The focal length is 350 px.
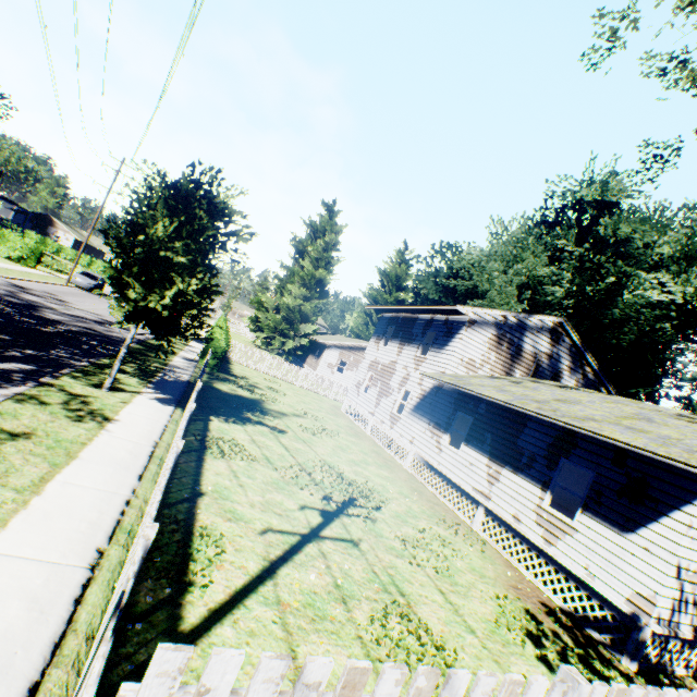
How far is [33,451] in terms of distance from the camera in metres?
6.05

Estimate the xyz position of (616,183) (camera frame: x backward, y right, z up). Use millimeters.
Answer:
(-30328, 23362, 14358)

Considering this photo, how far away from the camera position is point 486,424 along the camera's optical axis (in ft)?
44.3

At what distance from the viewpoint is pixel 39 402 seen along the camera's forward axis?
7828 mm

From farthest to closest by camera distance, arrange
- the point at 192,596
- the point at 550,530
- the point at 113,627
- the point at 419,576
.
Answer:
the point at 550,530 → the point at 419,576 → the point at 192,596 → the point at 113,627

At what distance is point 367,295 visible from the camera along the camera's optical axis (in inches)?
1948

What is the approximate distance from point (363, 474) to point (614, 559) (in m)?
7.57

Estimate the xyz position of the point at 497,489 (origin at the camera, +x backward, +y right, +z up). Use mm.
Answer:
(-11961, 5102, -4840)

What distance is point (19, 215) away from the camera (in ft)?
221

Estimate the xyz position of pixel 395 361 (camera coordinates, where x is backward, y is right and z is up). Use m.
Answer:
(-21.75, 2.96, -0.78)

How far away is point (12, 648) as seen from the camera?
125 inches

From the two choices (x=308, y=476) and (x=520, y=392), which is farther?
(x=520, y=392)

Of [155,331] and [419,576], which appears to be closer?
[419,576]

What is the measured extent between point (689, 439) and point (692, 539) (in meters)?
2.43

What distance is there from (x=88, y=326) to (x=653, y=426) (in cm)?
2378

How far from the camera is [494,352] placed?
17.8 meters

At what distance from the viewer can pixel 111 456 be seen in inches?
273

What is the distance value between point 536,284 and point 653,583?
94.7 feet

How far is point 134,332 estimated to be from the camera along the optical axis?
1023 centimetres

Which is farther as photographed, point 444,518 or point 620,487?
point 444,518

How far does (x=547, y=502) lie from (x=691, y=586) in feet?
10.5

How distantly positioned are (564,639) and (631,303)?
23.7 metres

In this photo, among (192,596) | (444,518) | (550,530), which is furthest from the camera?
(444,518)
